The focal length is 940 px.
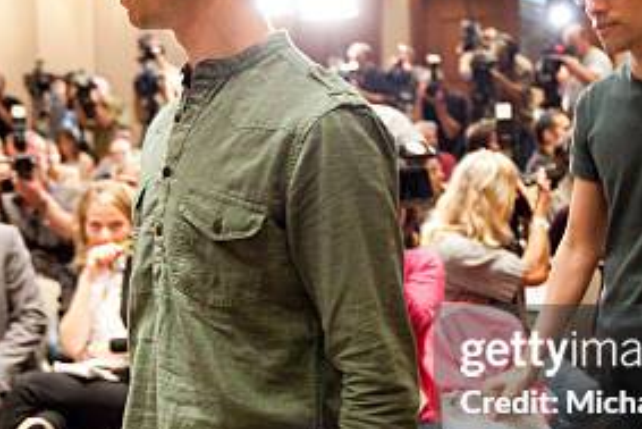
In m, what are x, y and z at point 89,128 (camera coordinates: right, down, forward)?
(-2.30, -0.85, 9.29)

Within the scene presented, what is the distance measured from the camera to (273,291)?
980mm

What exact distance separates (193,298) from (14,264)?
2354 mm

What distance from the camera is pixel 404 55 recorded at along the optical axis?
819 cm

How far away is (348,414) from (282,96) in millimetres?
333

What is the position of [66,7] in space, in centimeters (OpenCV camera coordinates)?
(-283, -230, 1043)

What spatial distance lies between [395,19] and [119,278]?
10.1 m

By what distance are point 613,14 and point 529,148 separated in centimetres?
378

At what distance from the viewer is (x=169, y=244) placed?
3.39ft

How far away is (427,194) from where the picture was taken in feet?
9.64

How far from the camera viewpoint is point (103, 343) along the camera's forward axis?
3.04m

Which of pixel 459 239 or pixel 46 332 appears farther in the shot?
pixel 46 332

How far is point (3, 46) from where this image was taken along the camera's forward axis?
9.67m

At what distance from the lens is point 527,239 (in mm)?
3489

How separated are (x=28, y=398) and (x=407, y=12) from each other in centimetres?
1050

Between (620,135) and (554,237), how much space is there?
1.61 metres

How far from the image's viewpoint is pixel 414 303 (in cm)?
218

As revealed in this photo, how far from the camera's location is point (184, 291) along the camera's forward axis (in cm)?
101

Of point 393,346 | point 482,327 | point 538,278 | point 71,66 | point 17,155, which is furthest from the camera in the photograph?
point 71,66

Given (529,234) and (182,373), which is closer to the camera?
(182,373)

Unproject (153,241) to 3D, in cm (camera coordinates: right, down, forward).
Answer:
(-19, 3, 107)

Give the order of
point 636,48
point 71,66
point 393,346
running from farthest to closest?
point 71,66, point 636,48, point 393,346
